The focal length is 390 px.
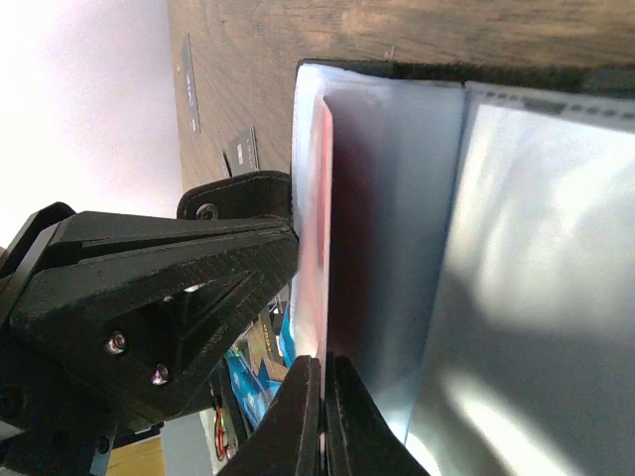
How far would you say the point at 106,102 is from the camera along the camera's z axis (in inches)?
20.22

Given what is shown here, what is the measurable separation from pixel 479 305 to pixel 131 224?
11.0 cm

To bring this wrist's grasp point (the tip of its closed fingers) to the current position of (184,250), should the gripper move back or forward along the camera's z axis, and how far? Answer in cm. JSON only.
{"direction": "forward", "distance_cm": 2.2}

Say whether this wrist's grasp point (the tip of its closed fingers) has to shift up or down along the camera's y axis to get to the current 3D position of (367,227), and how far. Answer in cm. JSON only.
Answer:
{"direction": "up", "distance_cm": 3.7}

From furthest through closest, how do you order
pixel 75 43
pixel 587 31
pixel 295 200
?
pixel 75 43 → pixel 295 200 → pixel 587 31

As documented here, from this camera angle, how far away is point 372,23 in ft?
0.30

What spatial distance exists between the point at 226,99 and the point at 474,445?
22.5cm

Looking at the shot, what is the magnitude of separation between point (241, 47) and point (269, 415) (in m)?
0.18

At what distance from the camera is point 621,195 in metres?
0.05

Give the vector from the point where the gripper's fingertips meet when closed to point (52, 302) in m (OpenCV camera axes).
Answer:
(-0.071, -0.017, 0.006)

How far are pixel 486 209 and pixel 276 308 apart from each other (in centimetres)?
14.7

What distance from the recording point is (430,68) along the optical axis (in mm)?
77

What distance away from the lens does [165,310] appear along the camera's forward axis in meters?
0.15

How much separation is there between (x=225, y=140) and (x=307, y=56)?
14.3 centimetres

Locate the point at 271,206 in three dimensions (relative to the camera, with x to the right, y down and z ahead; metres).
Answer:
(-0.017, -0.012, 0.150)

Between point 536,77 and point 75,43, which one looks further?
point 75,43

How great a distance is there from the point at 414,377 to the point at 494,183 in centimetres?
4.8

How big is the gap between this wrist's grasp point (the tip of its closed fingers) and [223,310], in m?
0.05

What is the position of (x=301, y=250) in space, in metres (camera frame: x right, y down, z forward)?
(-0.005, 0.004, 0.125)

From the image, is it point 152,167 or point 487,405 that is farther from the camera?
point 152,167

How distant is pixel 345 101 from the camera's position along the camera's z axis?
0.246 feet

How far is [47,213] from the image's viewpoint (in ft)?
0.51

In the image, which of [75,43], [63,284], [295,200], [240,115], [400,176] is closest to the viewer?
[400,176]

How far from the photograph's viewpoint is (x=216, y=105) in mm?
266

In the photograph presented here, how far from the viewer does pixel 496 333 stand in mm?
66

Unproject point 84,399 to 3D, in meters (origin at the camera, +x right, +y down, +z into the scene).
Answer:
(-0.072, 0.051, 0.120)
